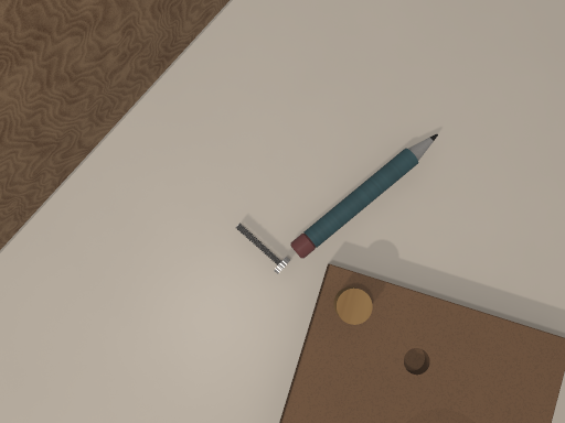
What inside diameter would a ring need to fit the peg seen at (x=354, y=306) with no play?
0.017 meters
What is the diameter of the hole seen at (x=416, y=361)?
0.013 meters
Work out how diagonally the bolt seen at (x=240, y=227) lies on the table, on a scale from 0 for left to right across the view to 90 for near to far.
42 deg
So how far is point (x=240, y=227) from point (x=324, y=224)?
0.043 meters
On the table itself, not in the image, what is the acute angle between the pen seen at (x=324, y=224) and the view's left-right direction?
40 deg
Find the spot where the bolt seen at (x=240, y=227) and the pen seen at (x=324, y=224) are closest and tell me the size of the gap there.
0.005 meters
